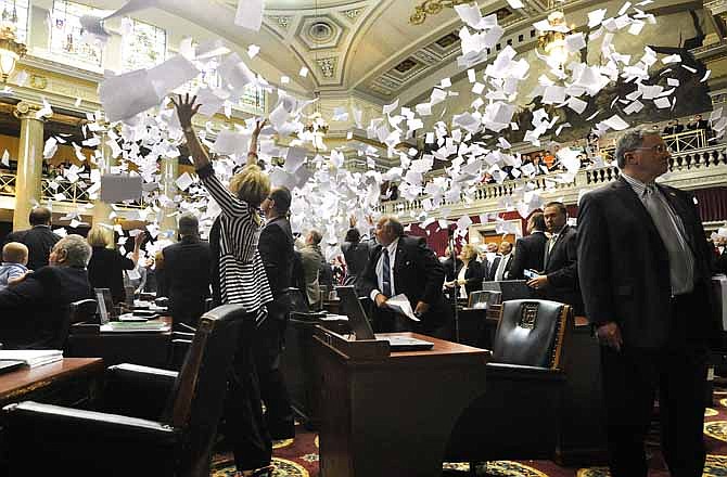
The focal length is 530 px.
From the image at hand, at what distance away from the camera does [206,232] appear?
6.50 m

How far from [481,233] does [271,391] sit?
43.7ft

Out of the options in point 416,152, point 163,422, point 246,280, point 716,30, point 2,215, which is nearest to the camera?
point 163,422

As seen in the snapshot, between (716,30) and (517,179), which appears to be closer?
(716,30)

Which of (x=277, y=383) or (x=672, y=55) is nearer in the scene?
(x=277, y=383)

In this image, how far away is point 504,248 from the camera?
24.1 ft

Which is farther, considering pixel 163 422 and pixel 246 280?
pixel 246 280

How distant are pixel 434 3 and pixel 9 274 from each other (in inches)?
496

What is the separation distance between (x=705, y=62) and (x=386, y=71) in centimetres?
849

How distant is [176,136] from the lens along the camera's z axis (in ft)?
15.5

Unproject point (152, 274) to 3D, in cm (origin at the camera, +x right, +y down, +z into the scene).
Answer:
(-311, 54, 786)

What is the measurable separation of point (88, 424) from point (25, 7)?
45.1ft

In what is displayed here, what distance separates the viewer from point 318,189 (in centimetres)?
786

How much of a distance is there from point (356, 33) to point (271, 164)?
9.40 m

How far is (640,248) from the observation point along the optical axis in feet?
6.50

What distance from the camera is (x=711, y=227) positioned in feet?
35.2

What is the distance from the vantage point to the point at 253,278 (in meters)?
2.62

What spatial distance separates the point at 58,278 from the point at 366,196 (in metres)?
5.30

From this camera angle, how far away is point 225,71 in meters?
2.64

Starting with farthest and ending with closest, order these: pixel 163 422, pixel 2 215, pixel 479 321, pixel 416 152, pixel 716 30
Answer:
1. pixel 416 152
2. pixel 2 215
3. pixel 716 30
4. pixel 479 321
5. pixel 163 422

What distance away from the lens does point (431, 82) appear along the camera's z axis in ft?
57.0

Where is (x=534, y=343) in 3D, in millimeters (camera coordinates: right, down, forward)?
(743, 455, 2322)

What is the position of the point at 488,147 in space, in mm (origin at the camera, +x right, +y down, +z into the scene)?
(3928, -2840, 16734)
